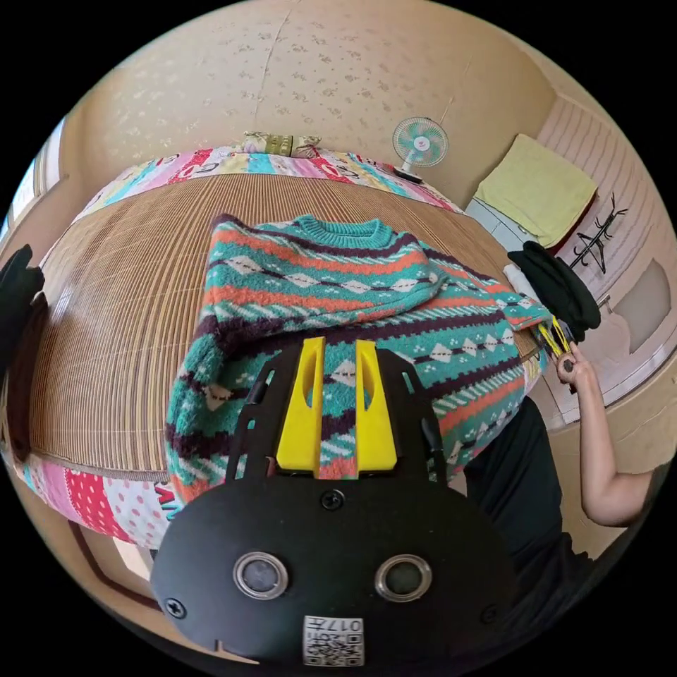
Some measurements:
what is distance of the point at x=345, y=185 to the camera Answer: 0.796 metres or so.
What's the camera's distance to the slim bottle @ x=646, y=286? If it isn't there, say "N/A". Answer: N/A
